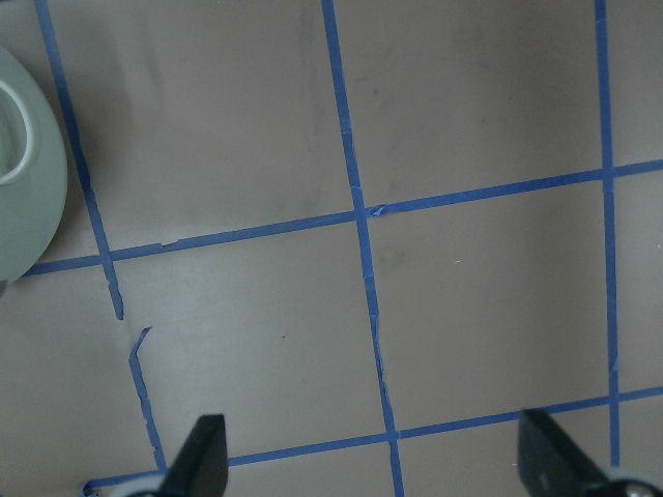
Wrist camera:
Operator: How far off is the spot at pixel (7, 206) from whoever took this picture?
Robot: It's roughly 38.7 cm from the lens.
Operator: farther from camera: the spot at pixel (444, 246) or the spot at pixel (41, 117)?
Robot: The spot at pixel (444, 246) is further away.
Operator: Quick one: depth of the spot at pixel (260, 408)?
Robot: It's roughly 50.1 cm from the lens.
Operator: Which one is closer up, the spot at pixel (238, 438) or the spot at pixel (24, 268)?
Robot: The spot at pixel (24, 268), by the look of it.
